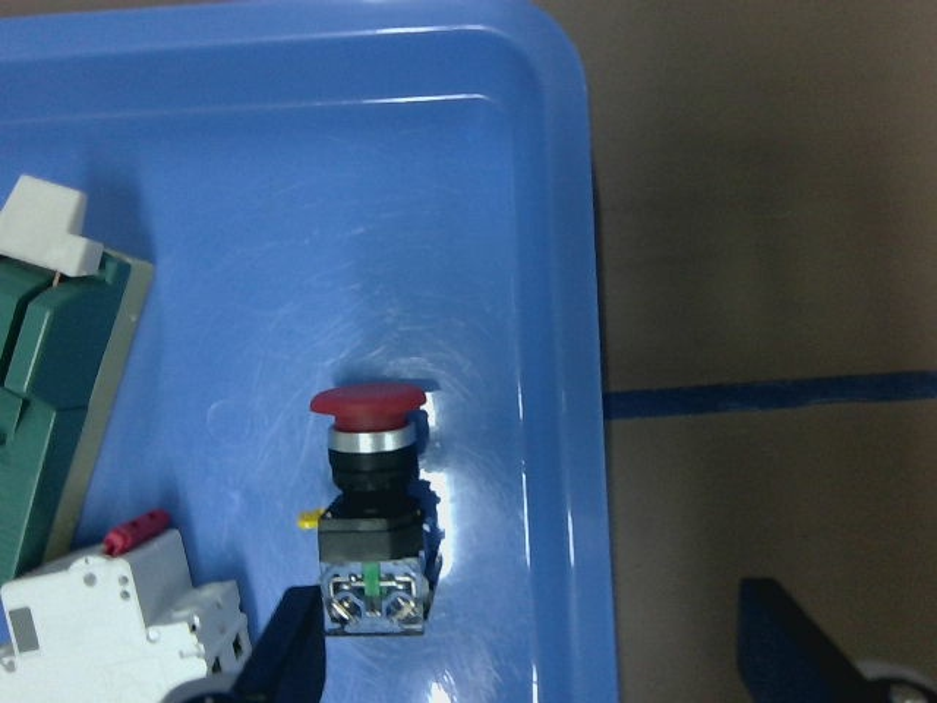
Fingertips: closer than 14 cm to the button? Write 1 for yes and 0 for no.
1
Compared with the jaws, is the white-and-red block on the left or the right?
left
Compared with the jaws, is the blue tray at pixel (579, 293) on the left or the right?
right
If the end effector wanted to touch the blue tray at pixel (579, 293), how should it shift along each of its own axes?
right: 2.0 cm / up: 7.1 cm / forward: 5.4 cm
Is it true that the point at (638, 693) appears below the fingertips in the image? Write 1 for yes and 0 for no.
1
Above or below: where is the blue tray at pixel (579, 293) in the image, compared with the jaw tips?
above
